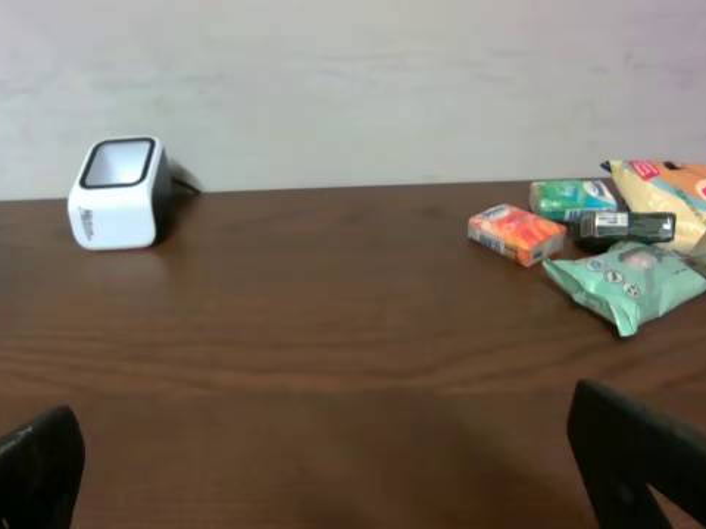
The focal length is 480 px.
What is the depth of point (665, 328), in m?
0.36
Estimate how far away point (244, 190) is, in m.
0.62
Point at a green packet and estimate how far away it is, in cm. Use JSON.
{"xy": [631, 284], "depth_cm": 34.9}
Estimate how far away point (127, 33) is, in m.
0.53
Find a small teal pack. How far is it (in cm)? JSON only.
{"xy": [562, 199], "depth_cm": 47.4}
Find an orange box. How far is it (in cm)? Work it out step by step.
Position in the image: (514, 232)
Edges: (472, 217), (558, 251)
Size in the image = √((558 - 472)² + (251 - 217)²) = 92 px
True size ≈ 8.1 cm
Distance from the camera = focal length × true size / size in the image = 480 × 8.1 / 92 = 42.3 cm
